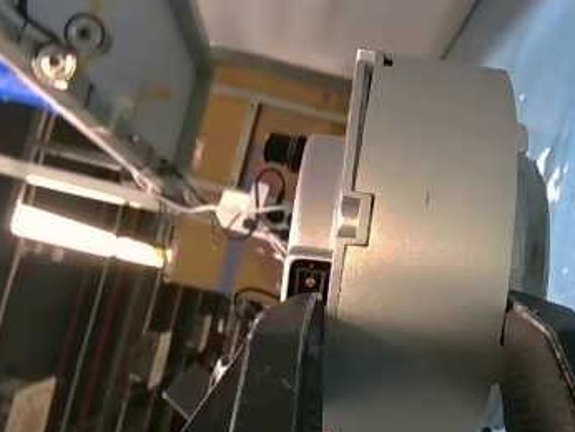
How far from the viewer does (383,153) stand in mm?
100

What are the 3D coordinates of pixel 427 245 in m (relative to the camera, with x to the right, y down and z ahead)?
(0.021, 0.004, 0.095)

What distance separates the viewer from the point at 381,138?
0.102 meters

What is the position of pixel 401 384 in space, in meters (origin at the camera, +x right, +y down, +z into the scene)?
(0.017, 0.025, 0.095)

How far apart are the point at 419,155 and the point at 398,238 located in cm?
1.4

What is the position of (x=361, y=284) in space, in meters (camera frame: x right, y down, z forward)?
(0.011, 0.010, 0.095)

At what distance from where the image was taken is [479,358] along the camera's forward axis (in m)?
0.093

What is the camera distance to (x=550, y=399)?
73mm

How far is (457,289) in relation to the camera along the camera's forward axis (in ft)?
0.305

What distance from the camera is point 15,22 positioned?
0.580 metres

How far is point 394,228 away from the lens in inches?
3.77

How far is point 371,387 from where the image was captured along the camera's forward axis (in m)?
0.096

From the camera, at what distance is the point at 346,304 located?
9.5 centimetres

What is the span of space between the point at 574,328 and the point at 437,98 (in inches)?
1.70
